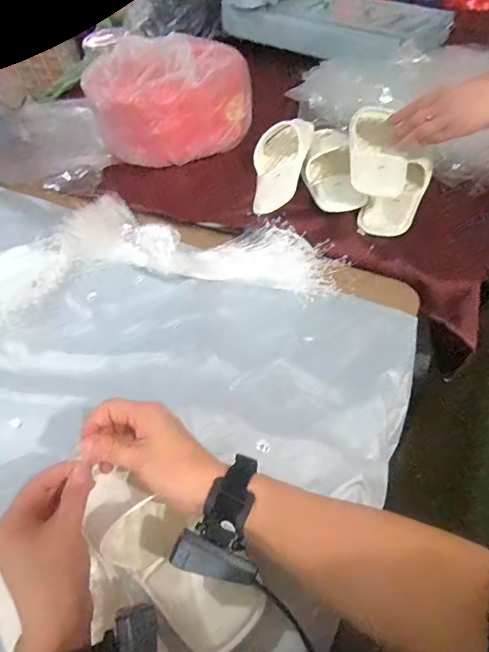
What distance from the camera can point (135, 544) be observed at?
0.415 metres

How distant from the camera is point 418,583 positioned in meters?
0.322

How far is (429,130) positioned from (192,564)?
0.631 meters

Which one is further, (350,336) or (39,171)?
(39,171)

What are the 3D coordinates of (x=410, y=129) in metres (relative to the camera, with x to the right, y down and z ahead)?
(0.242, -0.288, 0.646)

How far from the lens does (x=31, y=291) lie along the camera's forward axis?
62.6cm

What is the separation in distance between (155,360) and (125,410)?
0.172 metres

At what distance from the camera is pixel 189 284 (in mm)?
629

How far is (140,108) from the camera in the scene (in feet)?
2.340

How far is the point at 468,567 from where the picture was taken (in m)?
0.316

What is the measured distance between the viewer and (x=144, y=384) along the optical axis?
0.530 m

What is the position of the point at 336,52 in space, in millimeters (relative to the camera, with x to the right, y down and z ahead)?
(205, -612, 987)

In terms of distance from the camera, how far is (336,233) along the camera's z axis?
66.4 cm

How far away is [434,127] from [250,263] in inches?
12.88

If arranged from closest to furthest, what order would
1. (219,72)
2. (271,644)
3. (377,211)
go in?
(271,644), (377,211), (219,72)

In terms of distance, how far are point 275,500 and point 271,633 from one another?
0.406 ft

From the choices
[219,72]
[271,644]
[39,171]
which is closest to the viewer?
[271,644]

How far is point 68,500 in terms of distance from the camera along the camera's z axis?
0.352m

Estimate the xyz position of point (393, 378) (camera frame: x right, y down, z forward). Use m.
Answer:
(0.172, 0.061, 0.510)

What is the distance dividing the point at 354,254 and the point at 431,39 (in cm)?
72.7

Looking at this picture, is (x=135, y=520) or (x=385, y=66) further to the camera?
(x=385, y=66)

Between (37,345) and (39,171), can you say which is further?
(39,171)

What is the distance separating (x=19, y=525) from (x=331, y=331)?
387mm
